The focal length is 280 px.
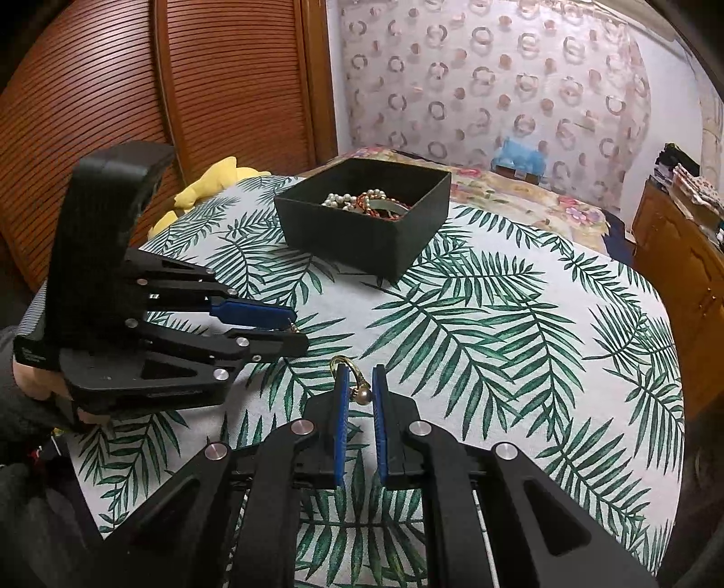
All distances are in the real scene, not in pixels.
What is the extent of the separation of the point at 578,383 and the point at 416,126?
2.180m

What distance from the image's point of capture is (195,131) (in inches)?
28.47

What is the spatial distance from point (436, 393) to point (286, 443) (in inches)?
4.26

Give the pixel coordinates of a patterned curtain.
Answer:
(498, 82)

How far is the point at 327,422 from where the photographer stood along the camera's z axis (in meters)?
0.087

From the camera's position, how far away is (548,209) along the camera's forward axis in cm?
94.0

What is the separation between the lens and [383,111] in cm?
181.2

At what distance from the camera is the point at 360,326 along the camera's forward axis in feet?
0.649

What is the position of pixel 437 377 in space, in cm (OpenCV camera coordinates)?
(4.7, 4.4, 16.4)

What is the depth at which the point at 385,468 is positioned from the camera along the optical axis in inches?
2.72

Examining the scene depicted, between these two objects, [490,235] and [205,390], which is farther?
[490,235]

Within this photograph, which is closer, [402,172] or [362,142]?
[402,172]

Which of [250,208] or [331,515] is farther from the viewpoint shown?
[250,208]

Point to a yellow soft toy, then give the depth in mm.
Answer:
(213, 181), 628 mm

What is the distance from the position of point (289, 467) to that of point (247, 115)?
1239mm

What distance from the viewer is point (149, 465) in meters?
0.123

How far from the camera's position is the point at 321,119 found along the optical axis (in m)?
1.274

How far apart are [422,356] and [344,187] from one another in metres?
0.233

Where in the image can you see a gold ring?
(351, 376)

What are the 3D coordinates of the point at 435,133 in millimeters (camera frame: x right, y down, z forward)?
(559, -1287, 1742)
